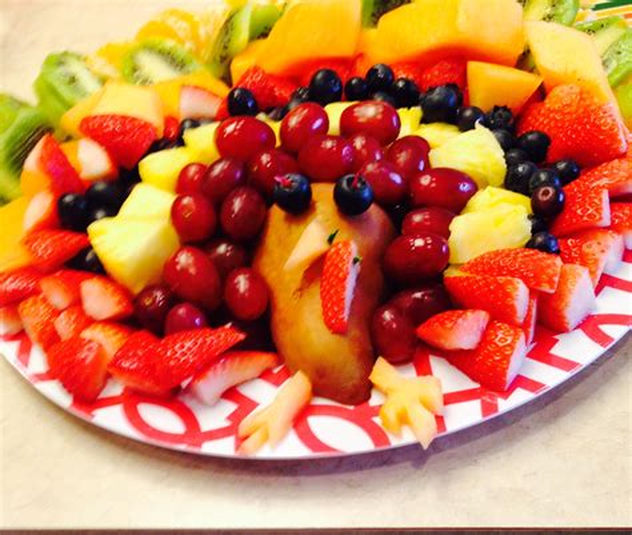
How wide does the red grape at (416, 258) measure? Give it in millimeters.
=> approx. 16 mm
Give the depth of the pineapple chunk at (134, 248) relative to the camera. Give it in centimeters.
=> approx. 41.7 cm
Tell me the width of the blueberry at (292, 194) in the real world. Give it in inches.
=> approx. 0.5 in
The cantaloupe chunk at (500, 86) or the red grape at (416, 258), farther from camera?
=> the cantaloupe chunk
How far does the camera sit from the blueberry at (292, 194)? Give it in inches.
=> approx. 15.8 in
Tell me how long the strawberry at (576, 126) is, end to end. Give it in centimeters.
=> approx. 4.2 cm
